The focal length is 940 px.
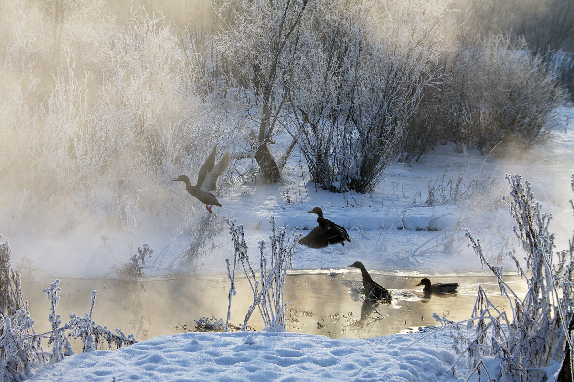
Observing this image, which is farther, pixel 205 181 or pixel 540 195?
pixel 540 195

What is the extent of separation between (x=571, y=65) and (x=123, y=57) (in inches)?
1374

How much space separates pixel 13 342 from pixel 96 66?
48.1 feet

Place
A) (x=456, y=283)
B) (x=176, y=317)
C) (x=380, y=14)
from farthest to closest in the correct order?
1. (x=380, y=14)
2. (x=456, y=283)
3. (x=176, y=317)

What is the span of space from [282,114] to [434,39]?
6403 mm

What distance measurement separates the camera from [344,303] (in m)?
10.0

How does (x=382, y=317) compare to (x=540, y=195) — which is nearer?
(x=382, y=317)

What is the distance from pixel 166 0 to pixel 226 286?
28.8 meters

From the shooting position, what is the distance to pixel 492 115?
30.7m

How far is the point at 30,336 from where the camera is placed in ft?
17.4

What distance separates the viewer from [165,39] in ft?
62.2

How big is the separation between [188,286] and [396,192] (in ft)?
41.1

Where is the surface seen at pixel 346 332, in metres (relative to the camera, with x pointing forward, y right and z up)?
(8.45, 0.54, -1.27)

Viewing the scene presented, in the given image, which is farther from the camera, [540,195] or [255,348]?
[540,195]

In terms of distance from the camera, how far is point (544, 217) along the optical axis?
5902mm

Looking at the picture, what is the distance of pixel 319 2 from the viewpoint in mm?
25000

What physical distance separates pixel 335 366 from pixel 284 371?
40 centimetres

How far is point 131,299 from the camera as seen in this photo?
9.91m

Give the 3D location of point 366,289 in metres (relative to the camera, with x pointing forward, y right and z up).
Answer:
(10.54, 0.89, -1.11)

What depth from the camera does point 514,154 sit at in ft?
102

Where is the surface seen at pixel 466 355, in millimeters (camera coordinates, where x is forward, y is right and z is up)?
(6691, 1281, -1177)

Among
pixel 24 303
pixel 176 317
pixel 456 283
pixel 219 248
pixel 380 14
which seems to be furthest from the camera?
pixel 380 14

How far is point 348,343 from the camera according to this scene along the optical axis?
23.1 feet
